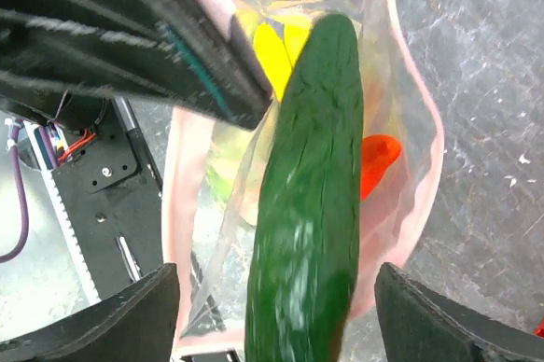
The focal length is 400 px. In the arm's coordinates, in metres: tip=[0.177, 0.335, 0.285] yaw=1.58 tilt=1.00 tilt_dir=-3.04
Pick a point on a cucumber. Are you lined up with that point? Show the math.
Cucumber: pixel (304, 261)
Where the gripper would land, going straight down: (277, 270)
Gap right in the image ≈ 0.011 m
Gap up in the image ≈ 0.003 m
Image right, in the arm's axes = (cos(yaw), sin(yaw)) = (cos(1.58), sin(1.58)) = (-0.009, 1.000)
Image up, in the arm's axes = (-sin(yaw), cos(yaw)) = (-1.000, -0.009)
Move = gap right * image right + gap up * image up = 0.011 * (-0.009, 1.000) + 0.003 * (-1.000, -0.009) = (-0.003, 0.011) m
New position = tip + move = (0.177, 0.335) + (-0.003, 0.011) = (0.174, 0.346) m
Length of the move = sqrt((-0.003)^2 + 0.011^2) = 0.011 m
Lined up (within 0.02 m)? 0.011 < 0.02, so yes
